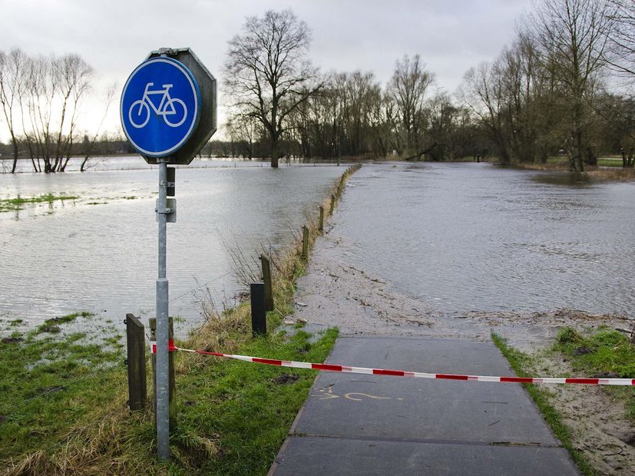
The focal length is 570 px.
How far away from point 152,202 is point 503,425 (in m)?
27.2

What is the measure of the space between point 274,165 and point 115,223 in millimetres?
51650

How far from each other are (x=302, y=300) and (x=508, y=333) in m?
3.30

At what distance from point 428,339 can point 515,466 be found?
3.13 m

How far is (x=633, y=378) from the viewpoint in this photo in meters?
5.01

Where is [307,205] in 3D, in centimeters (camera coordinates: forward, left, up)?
(2690, 46, 153)

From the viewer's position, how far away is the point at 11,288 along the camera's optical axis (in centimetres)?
1078

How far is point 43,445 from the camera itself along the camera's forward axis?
4116mm

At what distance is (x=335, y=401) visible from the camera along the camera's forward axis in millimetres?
4693

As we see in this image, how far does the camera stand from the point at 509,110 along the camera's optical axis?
7368 cm

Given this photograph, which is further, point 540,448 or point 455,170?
point 455,170

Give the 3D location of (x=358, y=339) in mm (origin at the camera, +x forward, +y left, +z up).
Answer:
(6724, -483, -1200)

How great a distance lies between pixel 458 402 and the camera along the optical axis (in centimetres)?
459

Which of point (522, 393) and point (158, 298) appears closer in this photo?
point (158, 298)

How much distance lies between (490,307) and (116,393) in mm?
6090

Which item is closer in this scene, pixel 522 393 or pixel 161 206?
pixel 161 206

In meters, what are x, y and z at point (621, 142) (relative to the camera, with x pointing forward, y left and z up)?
(58.80, -31.96, 10.05)

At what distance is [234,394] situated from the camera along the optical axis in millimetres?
4982

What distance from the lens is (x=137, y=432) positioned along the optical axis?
155 inches

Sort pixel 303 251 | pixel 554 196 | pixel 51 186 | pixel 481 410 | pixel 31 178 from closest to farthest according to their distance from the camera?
pixel 481 410 → pixel 303 251 → pixel 554 196 → pixel 51 186 → pixel 31 178

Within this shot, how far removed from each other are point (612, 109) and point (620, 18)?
6.13m

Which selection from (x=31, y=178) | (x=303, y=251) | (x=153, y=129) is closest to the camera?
(x=153, y=129)

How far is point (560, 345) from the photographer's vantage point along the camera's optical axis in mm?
6421
